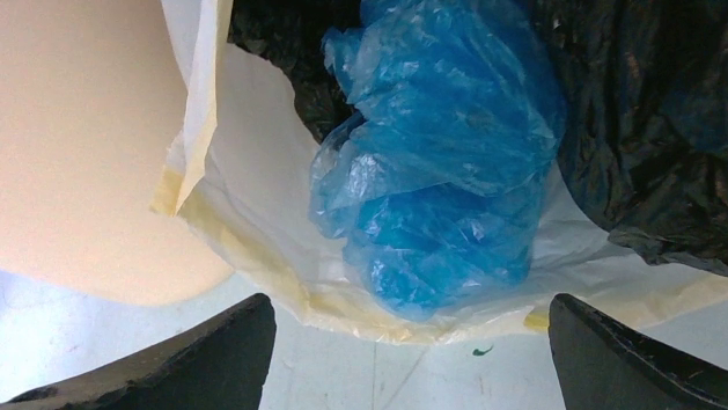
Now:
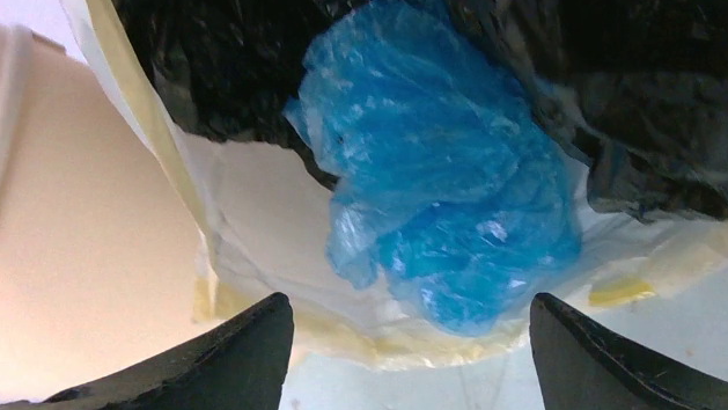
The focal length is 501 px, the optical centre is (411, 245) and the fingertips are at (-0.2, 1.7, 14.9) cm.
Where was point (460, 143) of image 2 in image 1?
[497, 136]
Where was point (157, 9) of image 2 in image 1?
out of view
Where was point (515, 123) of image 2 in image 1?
[553, 138]
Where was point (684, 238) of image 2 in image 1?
[624, 292]
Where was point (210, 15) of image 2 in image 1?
out of view
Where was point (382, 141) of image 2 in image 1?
[431, 106]
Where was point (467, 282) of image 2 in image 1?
[427, 267]
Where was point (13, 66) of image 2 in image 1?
out of view
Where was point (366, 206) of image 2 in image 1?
[385, 160]
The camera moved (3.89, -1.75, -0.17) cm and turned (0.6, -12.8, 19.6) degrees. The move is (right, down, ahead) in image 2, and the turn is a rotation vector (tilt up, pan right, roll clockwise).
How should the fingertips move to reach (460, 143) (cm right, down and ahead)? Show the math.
Match in image 1: (497, 136)
Lens distortion: small
Without the rotation = (497, 136) rotated by (-0.6, 12.8, -19.6) degrees = (572, 92)
Disparity in x = 572 - 460 = 112 px
Pixels from centre = 572 - 411 = 161 px
Depth = (focal length * move right - pixels from centre * move ahead) / disparity = (501 * 3.89 - 161 * (-0.17)) / 112 = (1948.89 - (-27.37)) / 112 = 1976.26 / 112 = 17.6 cm
Right of the camera = (x - centre x) * depth / focal length = (460 - 411) * 17.6 / 501 = 1.7 cm
Down from the camera = (y - centre y) * depth / focal length = (143 - 245) * 17.6 / 501 = -3.6 cm
From the fingertips = (right, down, depth) - fingertips = (1.7, -3.6, 17.6) - (-0.2, 1.7, 14.9) = (1.9, -5.3, 2.7) cm
Between the fingers? no
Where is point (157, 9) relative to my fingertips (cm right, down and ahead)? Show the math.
Match in image 1: out of view, so can't triangulate
Depth ≈ 20.6 cm
Right of the camera ≈ -10.6 cm
Down from the camera ≈ -9.8 cm
From the fingertips = (right, down, depth) - fingertips = (-10.6, -9.8, 20.6) - (-0.2, 1.7, 14.9) = (-10.4, -11.5, 5.7) cm
Between the fingers? no
